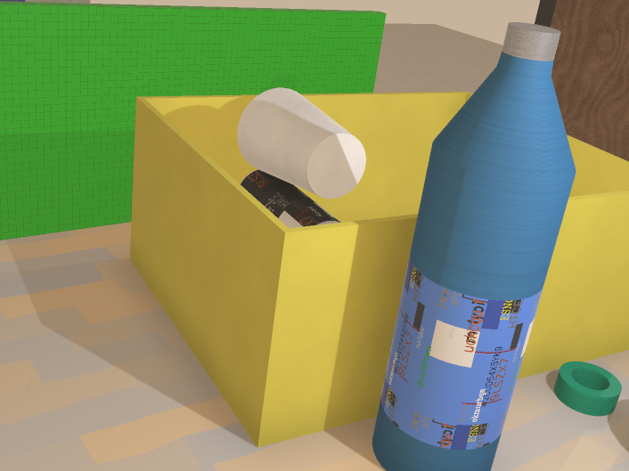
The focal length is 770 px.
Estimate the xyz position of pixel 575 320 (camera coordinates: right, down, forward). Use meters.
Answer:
(0.229, 0.074, 0.683)

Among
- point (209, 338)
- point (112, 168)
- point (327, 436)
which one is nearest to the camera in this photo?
point (327, 436)

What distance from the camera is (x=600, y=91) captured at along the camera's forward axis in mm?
1102

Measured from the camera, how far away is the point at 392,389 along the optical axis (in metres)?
0.53

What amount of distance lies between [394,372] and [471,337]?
0.07m

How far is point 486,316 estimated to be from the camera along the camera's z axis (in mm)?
475

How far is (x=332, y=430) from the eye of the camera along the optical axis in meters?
0.58

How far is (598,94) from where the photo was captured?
3.628ft

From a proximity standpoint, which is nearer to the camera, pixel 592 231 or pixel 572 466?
pixel 572 466

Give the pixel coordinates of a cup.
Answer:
(299,144)

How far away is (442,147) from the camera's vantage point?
46.4 centimetres

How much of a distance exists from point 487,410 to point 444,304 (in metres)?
0.09

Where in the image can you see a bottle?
(476,272)

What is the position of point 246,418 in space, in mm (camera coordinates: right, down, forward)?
(-50, 134, 565)

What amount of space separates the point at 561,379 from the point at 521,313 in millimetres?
203

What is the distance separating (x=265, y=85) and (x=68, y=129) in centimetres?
31.4

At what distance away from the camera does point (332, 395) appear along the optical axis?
1.865 ft

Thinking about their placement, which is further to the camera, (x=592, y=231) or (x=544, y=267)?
(x=592, y=231)

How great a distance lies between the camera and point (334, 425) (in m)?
0.58
